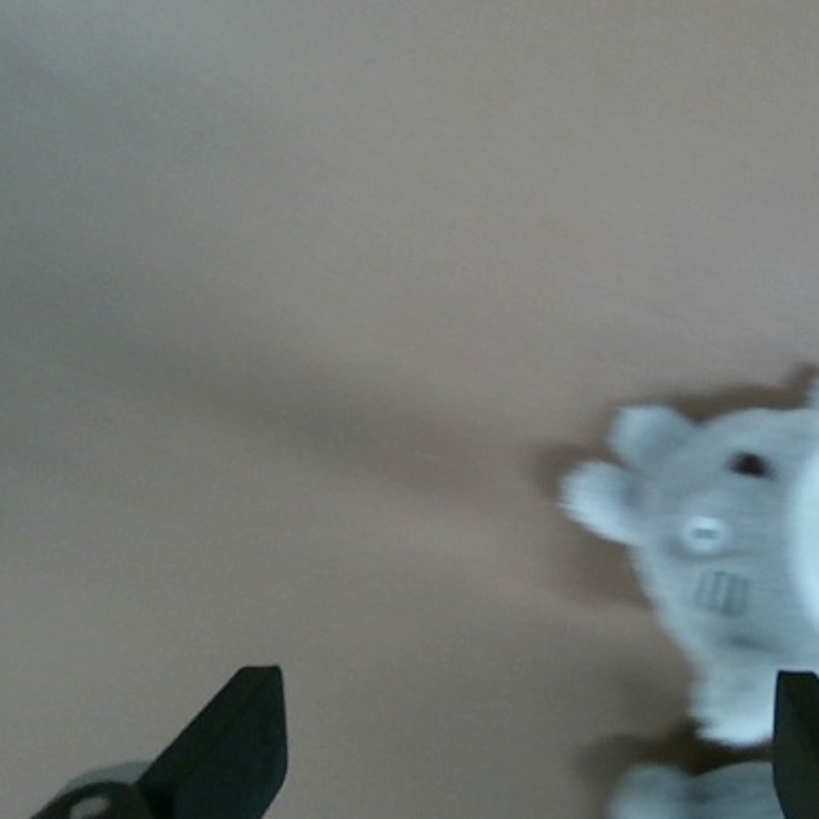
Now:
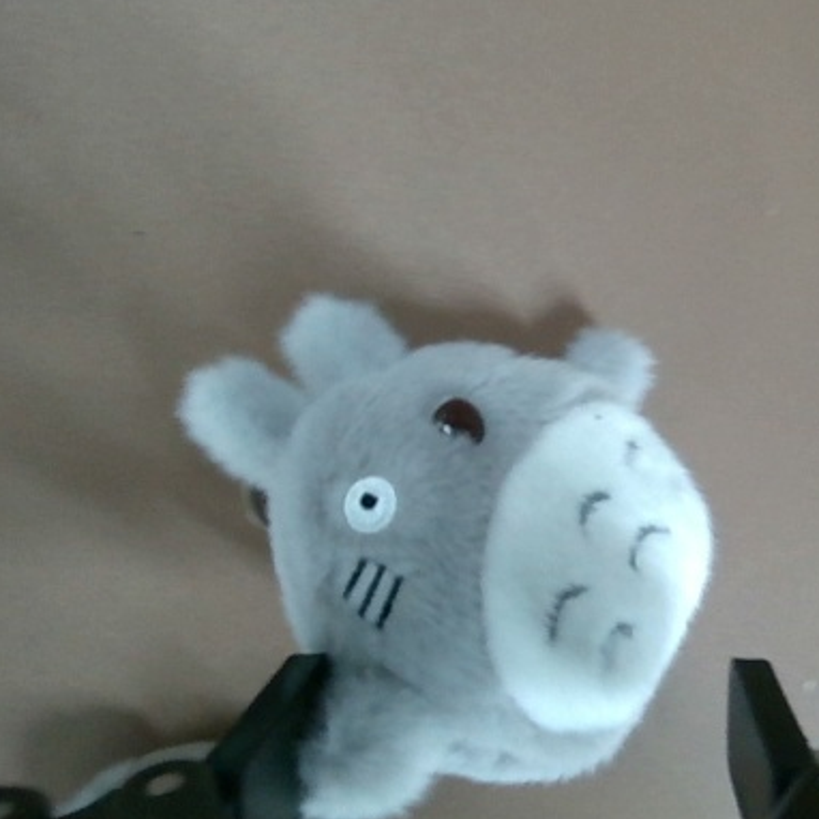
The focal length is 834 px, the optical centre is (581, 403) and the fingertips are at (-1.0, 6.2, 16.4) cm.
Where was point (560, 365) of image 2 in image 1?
[806, 411]
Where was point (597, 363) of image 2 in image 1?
out of view
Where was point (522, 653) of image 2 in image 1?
out of view
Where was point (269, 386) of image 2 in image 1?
[614, 475]
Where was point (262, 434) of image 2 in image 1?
[620, 507]
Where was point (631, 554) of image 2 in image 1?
out of view
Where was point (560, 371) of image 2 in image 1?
[807, 416]
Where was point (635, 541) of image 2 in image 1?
out of view
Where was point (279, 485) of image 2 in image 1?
[643, 537]
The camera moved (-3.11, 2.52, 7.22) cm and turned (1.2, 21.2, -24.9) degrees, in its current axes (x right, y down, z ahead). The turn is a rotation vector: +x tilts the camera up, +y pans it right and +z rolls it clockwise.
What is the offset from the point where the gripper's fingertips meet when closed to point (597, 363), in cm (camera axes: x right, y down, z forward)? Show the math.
Same point in image 1: out of view, so can't triangulate
Depth: about 19.9 cm
Right of the camera = (x - centre x) * depth / focal length = (597 - 581) * 19.9 / 834 = 0.4 cm
Down from the camera = (y - centre y) * depth / focal length = (363 - 403) * 19.9 / 834 = -1.0 cm
From the fingertips = (right, down, depth) - fingertips = (0.4, -1.0, 19.9) - (-1.0, 6.2, 16.4) = (1.4, -7.2, 3.5) cm
Would the fingertips close on that exact spot? no
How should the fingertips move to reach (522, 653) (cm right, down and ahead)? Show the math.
Same point in image 1: out of view, so can't triangulate
Depth: about 13.7 cm
Right of the camera = (x - centre x) * depth / focal length = (522 - 581) * 13.7 / 834 = -1.0 cm
Down from the camera = (y - centre y) * depth / focal length = (653 - 403) * 13.7 / 834 = 4.1 cm
From the fingertips = (right, down, depth) - fingertips = (-1.0, 4.1, 13.7) - (-1.0, 6.2, 16.4) = (0.0, -2.1, -2.7) cm
Would the fingertips close on that exact spot? no
